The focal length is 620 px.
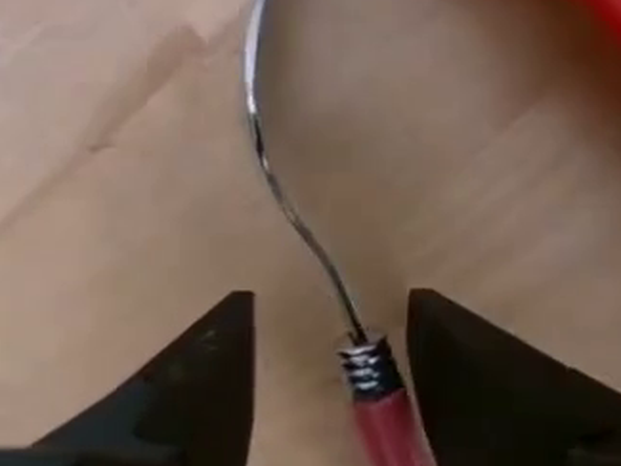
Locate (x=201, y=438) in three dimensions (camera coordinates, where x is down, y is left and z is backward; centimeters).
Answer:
(2.2, 1.2, -6.5)

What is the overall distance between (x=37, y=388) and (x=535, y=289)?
9.4 cm

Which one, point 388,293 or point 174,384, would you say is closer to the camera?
point 174,384

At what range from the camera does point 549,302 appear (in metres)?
0.110

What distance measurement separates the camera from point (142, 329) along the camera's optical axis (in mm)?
114

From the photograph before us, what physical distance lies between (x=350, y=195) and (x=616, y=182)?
1.76 inches

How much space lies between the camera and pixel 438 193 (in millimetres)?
109

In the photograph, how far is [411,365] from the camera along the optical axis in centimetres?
10.4

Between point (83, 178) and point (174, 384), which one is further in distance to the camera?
point (83, 178)

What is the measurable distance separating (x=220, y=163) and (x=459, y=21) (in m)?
0.048

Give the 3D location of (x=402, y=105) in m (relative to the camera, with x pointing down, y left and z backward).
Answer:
(-0.022, -0.016, -0.107)

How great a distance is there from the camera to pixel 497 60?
0.347 ft

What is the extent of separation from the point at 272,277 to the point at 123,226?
29 millimetres

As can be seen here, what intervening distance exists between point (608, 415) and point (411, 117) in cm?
5.9

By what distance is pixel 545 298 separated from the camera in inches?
4.33

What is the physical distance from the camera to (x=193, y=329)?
0.087 metres

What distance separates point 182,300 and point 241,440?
3.2 cm

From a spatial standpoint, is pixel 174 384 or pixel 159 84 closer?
pixel 174 384

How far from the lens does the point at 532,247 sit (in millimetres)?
109

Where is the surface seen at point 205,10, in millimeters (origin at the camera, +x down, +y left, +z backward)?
(-39, 19, -107)

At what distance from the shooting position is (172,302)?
4.46 inches
